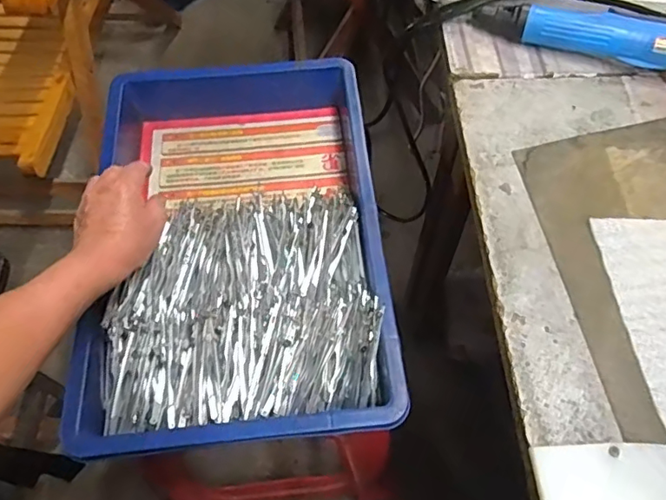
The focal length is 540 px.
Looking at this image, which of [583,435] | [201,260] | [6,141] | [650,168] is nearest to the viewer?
[583,435]

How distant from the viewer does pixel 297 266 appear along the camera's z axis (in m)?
0.540

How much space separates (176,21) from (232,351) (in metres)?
1.102

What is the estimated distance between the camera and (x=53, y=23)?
101.7 centimetres

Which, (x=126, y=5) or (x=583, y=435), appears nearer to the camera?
(x=583, y=435)

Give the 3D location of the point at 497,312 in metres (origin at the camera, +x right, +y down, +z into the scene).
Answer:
(0.120, 0.046, 0.396)

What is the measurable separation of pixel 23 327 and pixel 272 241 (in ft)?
0.814

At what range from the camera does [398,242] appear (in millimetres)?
1205

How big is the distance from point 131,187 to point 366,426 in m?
0.282

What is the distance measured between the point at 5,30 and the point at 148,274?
2.434ft

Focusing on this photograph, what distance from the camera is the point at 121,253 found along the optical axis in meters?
0.447

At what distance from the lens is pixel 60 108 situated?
896mm

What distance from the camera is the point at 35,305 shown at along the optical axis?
0.367 m

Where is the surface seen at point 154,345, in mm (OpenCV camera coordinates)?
(-164, 88, 499)

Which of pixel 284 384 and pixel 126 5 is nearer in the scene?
pixel 284 384

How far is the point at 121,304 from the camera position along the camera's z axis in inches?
20.42

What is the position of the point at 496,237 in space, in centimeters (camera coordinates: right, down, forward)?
(12.8, -1.0, 42.3)

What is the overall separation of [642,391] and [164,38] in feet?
4.537

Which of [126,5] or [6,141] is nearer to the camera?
[6,141]

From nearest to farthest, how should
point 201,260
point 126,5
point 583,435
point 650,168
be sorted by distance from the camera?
point 583,435 → point 650,168 → point 201,260 → point 126,5

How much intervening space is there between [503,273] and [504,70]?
21.1 cm

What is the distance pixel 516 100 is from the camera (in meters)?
0.488

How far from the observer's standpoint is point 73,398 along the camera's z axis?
460 millimetres
